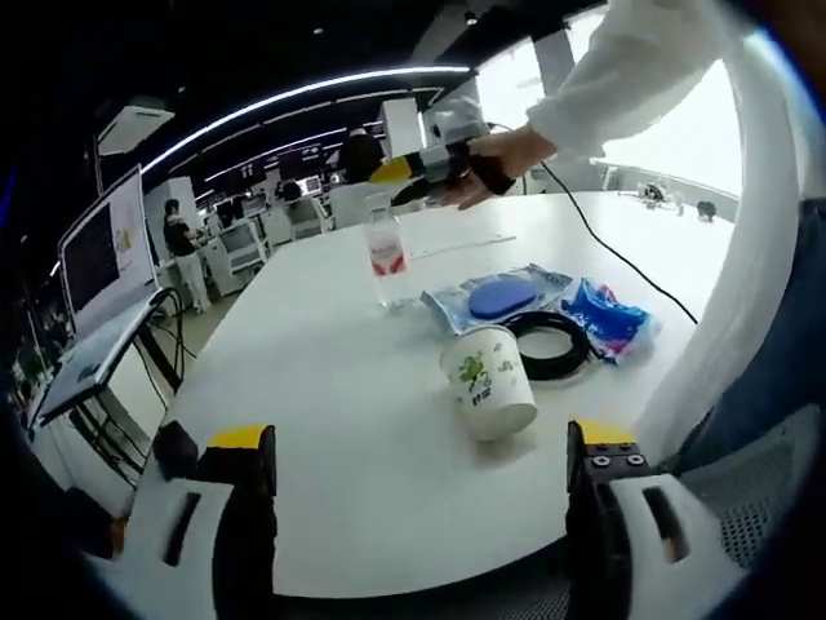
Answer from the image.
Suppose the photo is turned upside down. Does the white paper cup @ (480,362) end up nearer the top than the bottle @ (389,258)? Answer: yes
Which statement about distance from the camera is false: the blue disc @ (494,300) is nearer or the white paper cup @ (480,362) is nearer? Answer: the blue disc is nearer
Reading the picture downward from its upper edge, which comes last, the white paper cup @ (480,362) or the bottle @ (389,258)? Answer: the white paper cup
